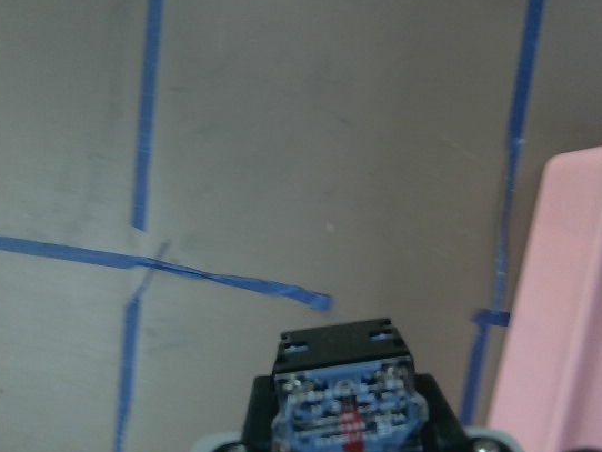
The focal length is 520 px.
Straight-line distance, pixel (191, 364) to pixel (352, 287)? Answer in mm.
Approximately 125 millimeters
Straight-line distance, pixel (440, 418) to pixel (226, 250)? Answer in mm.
Approximately 238 millimeters
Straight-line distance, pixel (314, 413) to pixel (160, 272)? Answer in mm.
Approximately 253 millimeters
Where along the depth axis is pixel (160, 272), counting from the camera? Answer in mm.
Approximately 354 millimeters
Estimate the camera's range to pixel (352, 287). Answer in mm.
Approximately 346 millimeters
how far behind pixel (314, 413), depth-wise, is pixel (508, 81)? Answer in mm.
Approximately 200 millimeters
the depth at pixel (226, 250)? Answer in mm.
Approximately 349 millimeters
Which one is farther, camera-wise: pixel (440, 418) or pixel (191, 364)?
Pixel (191, 364)
